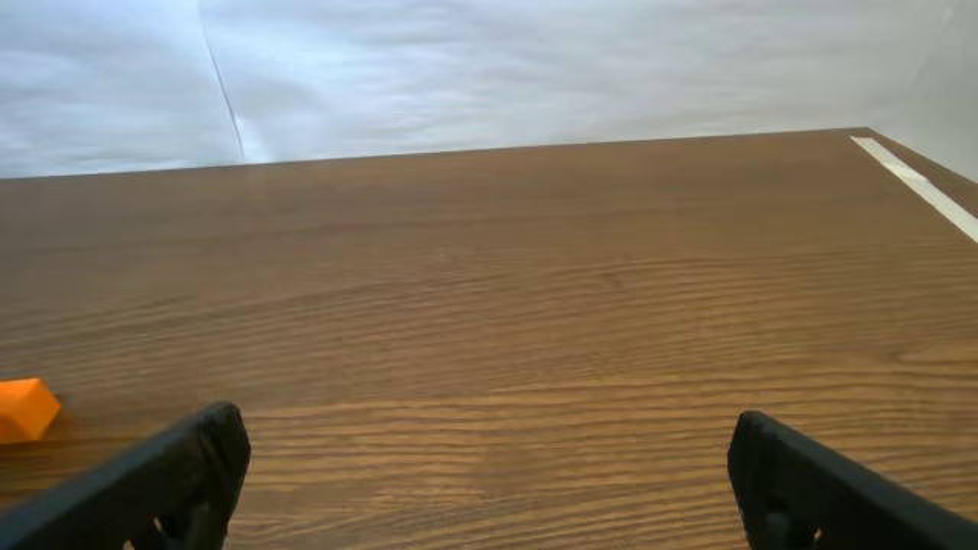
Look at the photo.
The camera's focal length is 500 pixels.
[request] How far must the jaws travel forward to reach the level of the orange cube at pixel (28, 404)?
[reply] ~14.6 cm.
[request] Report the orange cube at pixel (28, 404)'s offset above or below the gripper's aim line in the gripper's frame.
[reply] 13.0 cm down.
